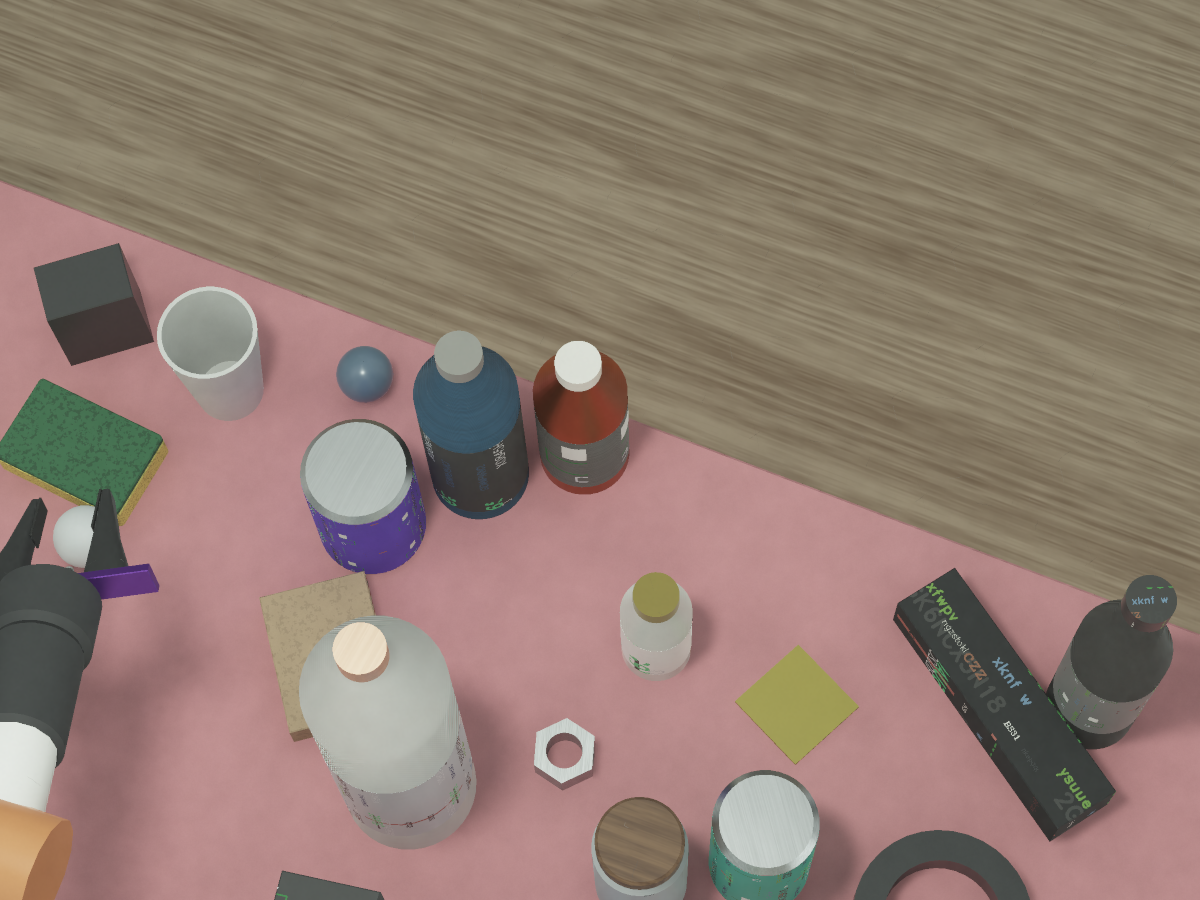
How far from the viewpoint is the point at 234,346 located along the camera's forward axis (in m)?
1.798

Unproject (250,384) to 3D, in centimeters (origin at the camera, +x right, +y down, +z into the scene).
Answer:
(-24.0, -4.5, 175.9)

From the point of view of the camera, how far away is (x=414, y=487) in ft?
5.540

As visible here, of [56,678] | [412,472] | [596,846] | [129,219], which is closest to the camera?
[56,678]

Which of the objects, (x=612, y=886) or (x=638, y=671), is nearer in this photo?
(x=612, y=886)

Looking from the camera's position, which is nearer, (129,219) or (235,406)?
(235,406)

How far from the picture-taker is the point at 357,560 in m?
1.731

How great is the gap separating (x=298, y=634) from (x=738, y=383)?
107.6 cm

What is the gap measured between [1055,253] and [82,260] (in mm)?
1315

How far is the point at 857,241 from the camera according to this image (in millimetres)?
2778

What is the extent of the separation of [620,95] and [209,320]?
1163 mm

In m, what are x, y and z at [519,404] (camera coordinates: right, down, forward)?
(-0.052, -0.030, 1.663)

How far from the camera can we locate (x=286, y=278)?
277.6 cm

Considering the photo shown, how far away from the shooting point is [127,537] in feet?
5.824

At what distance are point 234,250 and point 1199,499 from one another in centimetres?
106.2

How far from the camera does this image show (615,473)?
1765 millimetres

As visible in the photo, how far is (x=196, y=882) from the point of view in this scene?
1686 mm
